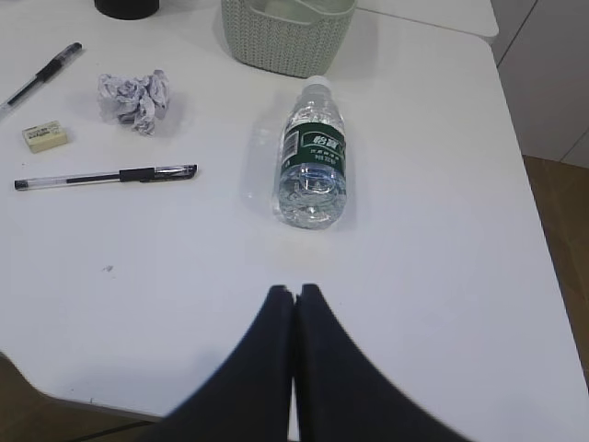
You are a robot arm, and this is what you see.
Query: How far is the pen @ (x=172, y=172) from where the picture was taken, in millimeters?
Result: 420 mm
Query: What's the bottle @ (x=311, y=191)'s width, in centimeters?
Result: 5.6 cm
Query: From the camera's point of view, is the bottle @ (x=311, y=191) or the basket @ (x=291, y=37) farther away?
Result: the basket
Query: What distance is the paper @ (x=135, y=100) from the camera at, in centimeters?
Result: 42.8 cm
